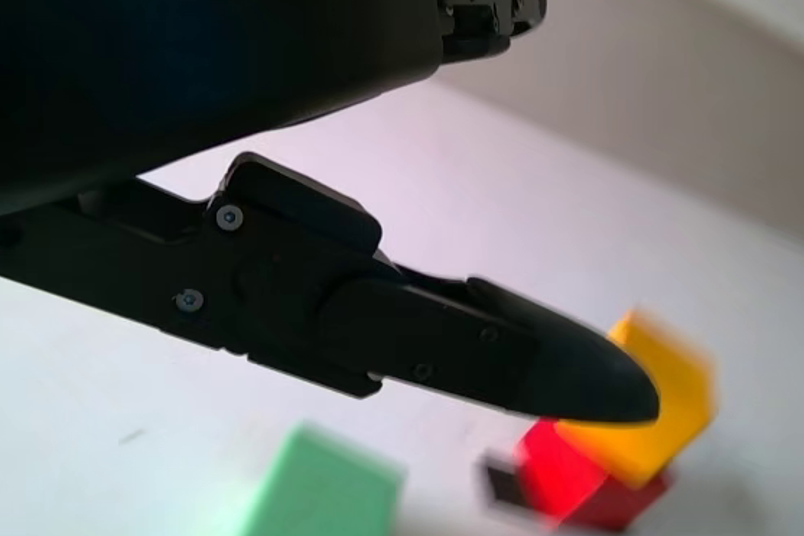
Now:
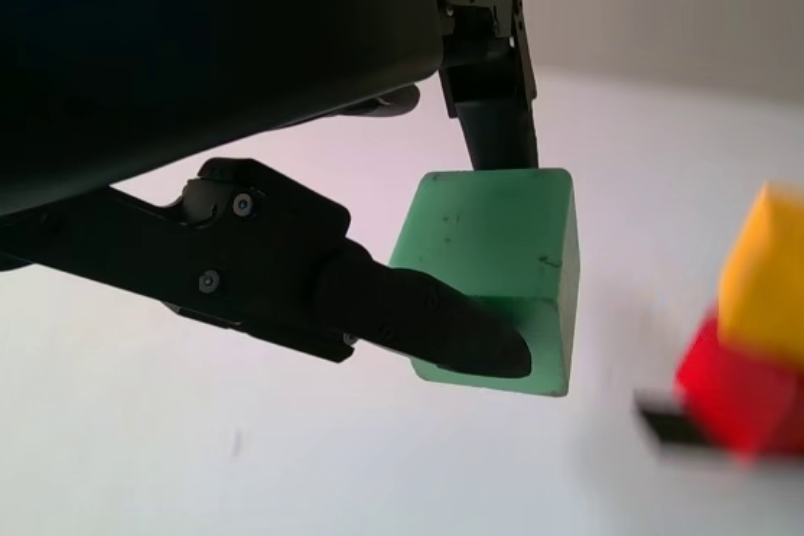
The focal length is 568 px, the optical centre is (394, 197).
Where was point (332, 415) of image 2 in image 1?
[242, 404]
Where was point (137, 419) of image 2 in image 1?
[66, 377]
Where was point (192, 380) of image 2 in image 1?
[122, 349]
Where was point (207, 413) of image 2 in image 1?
[130, 383]
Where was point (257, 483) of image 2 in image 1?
[164, 453]
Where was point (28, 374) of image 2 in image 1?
out of view
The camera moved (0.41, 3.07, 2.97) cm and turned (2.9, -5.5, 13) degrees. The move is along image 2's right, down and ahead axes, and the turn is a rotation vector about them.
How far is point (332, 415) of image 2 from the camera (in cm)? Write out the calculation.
Match in image 1: (242, 404)
Lens distortion: small
With the camera's turn undone = (242, 404) rotated by (-2.9, 5.5, -13) degrees = (350, 456)
Disparity in y = 456 - 415 = 41 px
Pixels from centre = 456 - 197 = 259 px
Depth = (focal length * move down - pixels from centre * move ahead) / disparity = (568 * 3.07 - 259 * 2.97) / 41 = (1743.76 - 769.23) / 41 = 974.53 / 41 = 23.8 cm
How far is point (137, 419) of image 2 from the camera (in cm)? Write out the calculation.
Match in image 1: (66, 377)
Lens distortion: small
With the camera's turn undone = (66, 377) rotated by (-2.9, 5.5, -13) degrees = (179, 462)
Disparity in y = 462 - 419 = 43 px
Pixels from centre = 462 - 197 = 265 px
Depth = (focal length * move down - pixels from centre * move ahead) / disparity = (568 * 3.07 - 265 * 2.97) / 43 = (1743.76 - 787.05) / 43 = 956.71 / 43 = 22.2 cm
